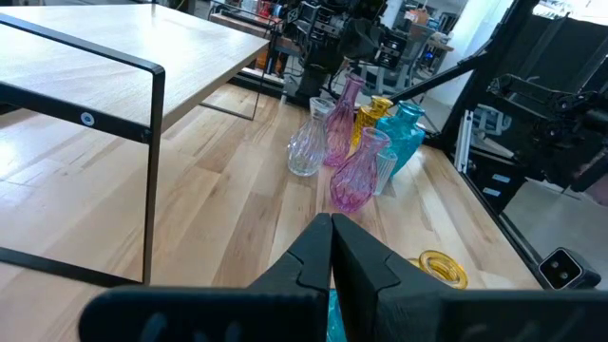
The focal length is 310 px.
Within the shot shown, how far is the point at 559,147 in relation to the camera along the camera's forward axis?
0.73m

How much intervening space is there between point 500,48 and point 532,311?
30.85 inches

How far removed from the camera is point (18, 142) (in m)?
0.34

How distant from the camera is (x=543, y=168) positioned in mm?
772

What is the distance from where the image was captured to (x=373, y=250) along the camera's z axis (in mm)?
75

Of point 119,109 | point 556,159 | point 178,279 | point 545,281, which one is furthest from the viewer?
point 556,159

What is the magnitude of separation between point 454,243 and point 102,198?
1.452ft

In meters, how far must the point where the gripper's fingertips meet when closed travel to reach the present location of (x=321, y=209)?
0.30

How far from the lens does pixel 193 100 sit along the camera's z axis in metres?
0.23

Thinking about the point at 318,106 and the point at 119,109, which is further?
the point at 318,106

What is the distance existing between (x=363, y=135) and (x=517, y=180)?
0.63m

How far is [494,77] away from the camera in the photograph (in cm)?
69.6

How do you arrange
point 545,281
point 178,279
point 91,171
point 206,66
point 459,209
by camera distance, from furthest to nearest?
1. point 459,209
2. point 545,281
3. point 91,171
4. point 206,66
5. point 178,279

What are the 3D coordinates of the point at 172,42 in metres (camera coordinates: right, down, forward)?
(-0.146, -0.143, 0.333)

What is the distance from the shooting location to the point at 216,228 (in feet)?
1.06

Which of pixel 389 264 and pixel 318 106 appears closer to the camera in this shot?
pixel 389 264

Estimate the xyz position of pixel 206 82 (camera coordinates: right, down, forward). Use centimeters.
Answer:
(-8.4, -7.8, 26.0)

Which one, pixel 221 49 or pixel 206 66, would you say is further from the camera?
pixel 221 49

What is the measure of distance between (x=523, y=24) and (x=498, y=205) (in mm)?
447

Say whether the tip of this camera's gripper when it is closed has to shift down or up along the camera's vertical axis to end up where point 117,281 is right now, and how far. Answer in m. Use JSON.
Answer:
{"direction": "down", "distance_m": 0.067}

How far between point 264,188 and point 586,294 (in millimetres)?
385

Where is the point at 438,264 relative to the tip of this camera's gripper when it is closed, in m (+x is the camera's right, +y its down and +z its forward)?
(0.088, 0.048, 0.117)

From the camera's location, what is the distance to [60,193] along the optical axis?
0.30m

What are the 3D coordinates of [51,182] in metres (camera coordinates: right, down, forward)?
(-0.257, 0.009, 0.308)

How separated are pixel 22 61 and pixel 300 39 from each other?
450 millimetres

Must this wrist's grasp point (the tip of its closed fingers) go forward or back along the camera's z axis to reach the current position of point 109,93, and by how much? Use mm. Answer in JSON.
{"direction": "forward", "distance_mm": 80}

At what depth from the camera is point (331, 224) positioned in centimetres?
9.3
